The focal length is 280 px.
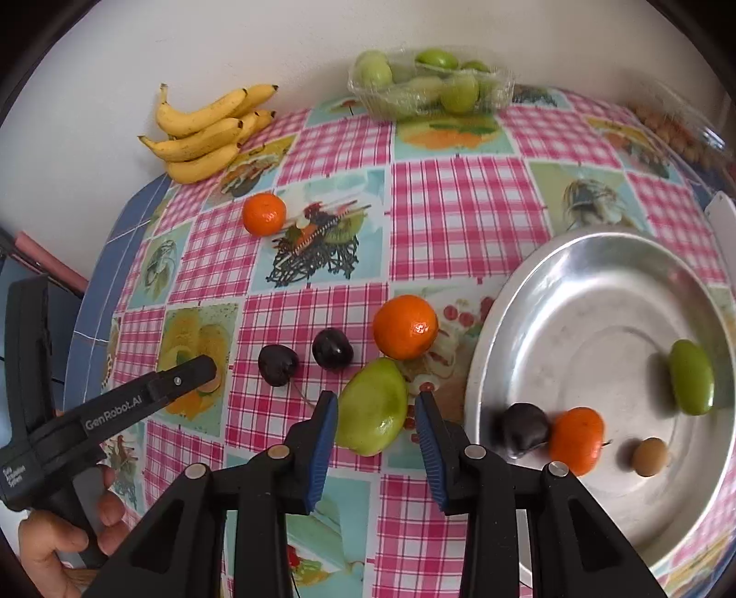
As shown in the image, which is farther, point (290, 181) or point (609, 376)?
point (290, 181)

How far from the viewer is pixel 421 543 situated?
129 mm

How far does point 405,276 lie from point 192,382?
0.529ft

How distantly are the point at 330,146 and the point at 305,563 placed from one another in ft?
1.255

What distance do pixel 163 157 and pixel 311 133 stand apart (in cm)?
25.1

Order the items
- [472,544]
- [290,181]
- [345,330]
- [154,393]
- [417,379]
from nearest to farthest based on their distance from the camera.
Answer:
[472,544] → [154,393] → [417,379] → [345,330] → [290,181]

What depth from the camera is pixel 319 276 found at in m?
0.209

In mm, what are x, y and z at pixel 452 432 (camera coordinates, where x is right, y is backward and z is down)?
(28, -91, 37)

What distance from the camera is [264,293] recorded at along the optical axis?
0.718 feet

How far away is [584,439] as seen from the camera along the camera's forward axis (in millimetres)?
101

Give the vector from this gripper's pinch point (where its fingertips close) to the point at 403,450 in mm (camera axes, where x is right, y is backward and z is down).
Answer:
(17, -24, 37)

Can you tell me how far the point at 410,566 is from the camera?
12.4 centimetres

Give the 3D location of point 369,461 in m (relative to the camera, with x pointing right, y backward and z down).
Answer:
(-0.002, -0.156, 0.082)

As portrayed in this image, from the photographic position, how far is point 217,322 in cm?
22.3

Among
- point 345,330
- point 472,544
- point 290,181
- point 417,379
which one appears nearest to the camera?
point 472,544

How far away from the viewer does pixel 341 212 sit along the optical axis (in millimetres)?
227

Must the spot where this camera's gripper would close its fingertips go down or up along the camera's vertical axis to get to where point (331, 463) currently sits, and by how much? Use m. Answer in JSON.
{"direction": "down", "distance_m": 0.051}

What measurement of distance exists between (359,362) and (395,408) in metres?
0.056

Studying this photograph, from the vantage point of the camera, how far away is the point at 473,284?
0.578 feet

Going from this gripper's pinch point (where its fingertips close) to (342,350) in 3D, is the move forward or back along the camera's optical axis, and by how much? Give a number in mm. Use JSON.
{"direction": "forward", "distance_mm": 36}

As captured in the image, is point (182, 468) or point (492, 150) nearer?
point (182, 468)

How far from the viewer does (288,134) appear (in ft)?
1.018

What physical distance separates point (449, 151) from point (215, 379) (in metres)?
0.287

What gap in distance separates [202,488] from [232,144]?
0.410 meters

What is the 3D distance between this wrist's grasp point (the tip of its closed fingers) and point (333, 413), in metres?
0.028

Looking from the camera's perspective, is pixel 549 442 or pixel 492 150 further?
pixel 492 150

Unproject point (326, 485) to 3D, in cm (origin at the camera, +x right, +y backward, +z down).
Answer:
(-2.9, -15.6, 10.1)
